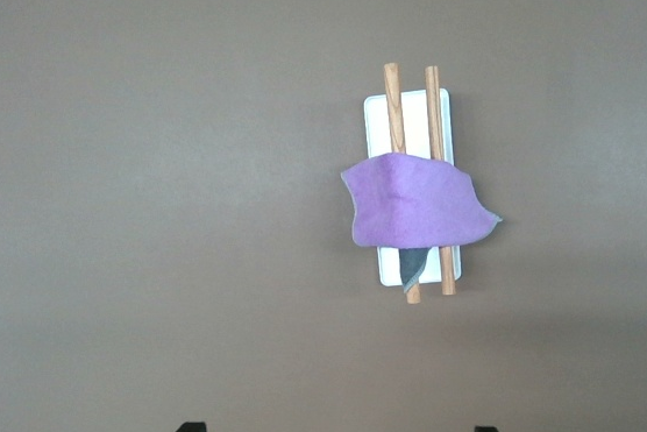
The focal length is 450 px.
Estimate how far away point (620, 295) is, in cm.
58.9
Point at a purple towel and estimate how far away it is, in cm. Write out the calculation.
Location: (414, 200)
Edge pixels: (418, 158), (424, 246)
Span in pixels = √((424 − 418)² + (246 − 158)²) = 88 px
Real span ≈ 8.8 cm
Depth = focal length × real span / span in pixels = 450 × 8.8 / 88 = 45.0 cm
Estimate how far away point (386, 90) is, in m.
0.441
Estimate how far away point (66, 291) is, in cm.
63.3
